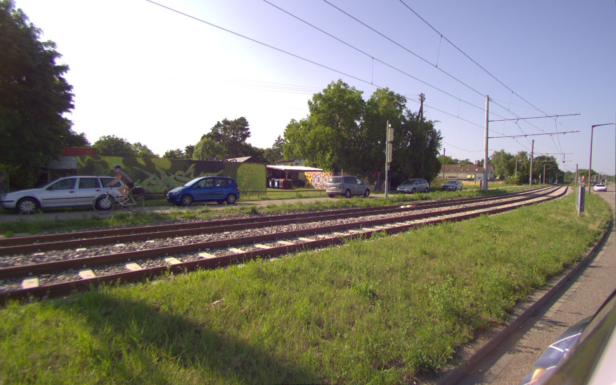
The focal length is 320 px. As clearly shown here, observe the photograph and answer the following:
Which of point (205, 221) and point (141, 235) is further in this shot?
point (205, 221)

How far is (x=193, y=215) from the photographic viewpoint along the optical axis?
35.2 feet

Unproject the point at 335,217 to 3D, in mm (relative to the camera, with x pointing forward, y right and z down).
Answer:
(11633, 1159, 1001)

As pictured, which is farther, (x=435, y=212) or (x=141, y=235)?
(x=435, y=212)

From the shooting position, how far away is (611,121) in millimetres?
38771

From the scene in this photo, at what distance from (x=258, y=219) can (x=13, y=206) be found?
30.6 ft

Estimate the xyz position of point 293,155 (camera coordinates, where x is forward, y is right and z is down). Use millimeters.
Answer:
(43037, -1401, -4345)

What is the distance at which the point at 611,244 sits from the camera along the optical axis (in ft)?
27.5

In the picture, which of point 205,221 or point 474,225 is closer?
point 474,225

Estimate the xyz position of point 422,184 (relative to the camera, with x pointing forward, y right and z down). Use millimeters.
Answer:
(33675, 12532, -447)

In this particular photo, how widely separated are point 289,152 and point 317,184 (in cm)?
828

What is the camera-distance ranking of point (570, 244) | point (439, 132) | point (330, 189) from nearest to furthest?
point (570, 244) → point (330, 189) → point (439, 132)

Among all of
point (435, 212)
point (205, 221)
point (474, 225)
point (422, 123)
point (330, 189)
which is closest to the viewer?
point (474, 225)

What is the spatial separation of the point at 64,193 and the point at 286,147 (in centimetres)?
2997

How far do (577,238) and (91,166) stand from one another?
25461 millimetres

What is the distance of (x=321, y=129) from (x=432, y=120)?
54.4 ft

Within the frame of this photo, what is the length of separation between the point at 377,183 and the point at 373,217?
2719cm

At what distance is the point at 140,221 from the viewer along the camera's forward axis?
9542 mm

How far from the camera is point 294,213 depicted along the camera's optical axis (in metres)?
12.8

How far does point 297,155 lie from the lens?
40.5 metres

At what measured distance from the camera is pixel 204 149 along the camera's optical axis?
220 ft

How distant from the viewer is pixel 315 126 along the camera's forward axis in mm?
37660

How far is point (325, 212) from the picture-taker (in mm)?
13428
